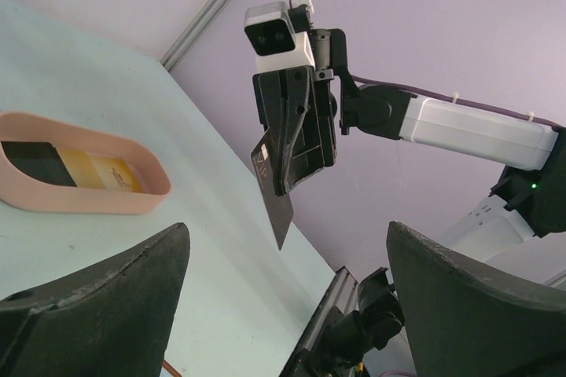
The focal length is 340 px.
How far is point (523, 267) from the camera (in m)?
0.718
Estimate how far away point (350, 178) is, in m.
0.819
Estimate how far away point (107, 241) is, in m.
0.360
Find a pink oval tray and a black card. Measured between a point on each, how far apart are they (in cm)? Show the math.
Pink oval tray: pixel (33, 195), depth ≈ 30.0 cm
Black card: pixel (278, 203), depth ≈ 27.9 cm
Difference across the image ≈ 22.1 cm
Depth difference = 30.0 − 27.9 = 2.1 cm
Straight-line distance = √(difference across the image² + depth difference²) = √(22.1² + 2.1²) = 22.2 cm
